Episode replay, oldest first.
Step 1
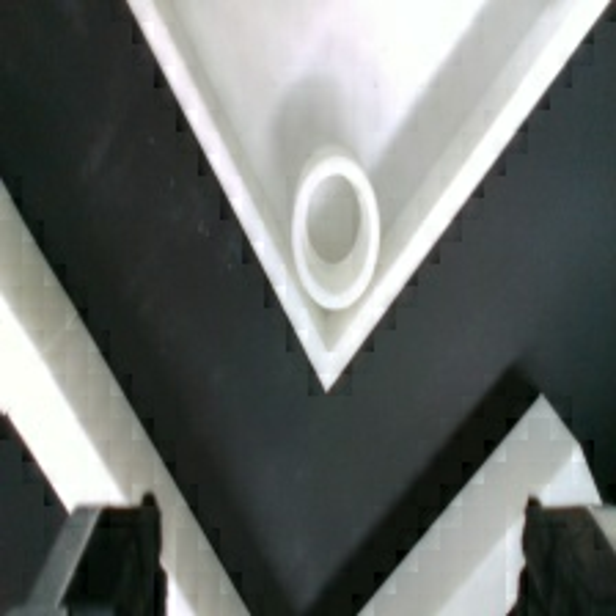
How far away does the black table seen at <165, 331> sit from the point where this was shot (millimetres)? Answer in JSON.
{"value_mm": 191}
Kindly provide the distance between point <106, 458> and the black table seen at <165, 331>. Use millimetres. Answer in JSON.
{"value_mm": 38}
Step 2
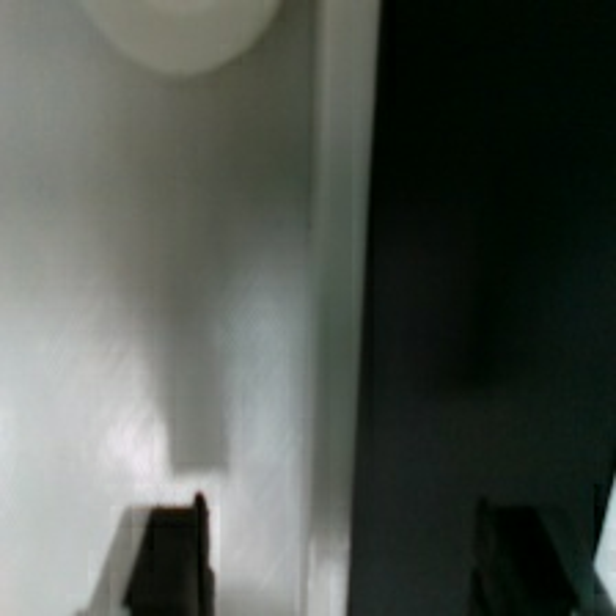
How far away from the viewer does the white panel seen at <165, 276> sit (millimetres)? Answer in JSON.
{"value_mm": 90}
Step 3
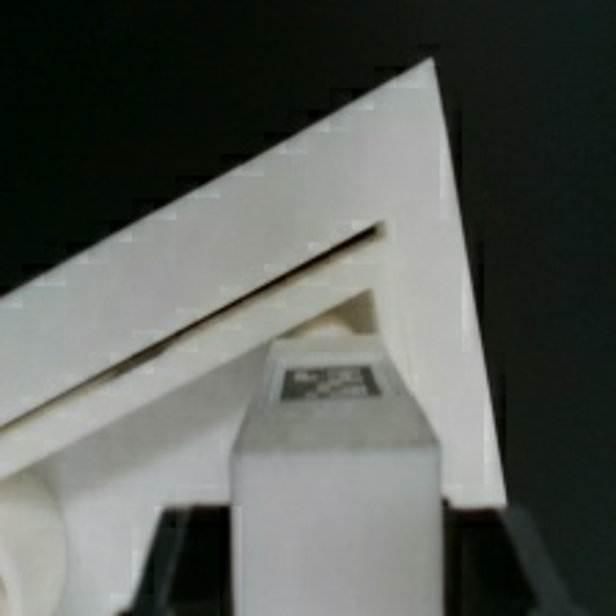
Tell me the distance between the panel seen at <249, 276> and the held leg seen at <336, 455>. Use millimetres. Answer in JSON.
{"value_mm": 66}
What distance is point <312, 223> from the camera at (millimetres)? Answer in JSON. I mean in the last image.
{"value_mm": 121}
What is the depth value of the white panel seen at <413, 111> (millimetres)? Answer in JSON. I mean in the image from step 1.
{"value_mm": 175}
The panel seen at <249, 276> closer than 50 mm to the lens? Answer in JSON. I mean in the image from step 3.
{"value": false}
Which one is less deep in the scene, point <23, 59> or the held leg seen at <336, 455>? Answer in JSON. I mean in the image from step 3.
{"value": "held leg seen at <336, 455>"}
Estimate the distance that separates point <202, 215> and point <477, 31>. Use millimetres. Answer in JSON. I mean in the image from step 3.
{"value_mm": 96}
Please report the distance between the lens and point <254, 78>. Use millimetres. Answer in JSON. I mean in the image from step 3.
{"value_mm": 147}
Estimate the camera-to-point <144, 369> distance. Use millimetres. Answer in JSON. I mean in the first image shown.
{"value_mm": 193}
